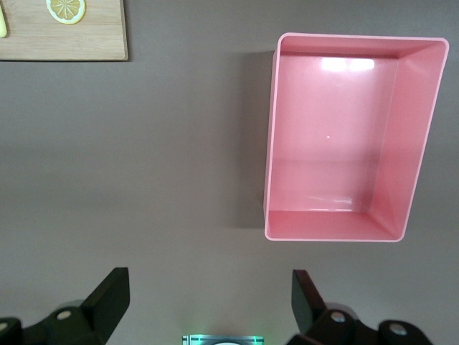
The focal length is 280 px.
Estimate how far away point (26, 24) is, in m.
0.45
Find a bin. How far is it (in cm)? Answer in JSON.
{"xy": [345, 137], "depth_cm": 52.3}
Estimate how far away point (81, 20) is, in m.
0.45
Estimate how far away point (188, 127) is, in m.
0.52
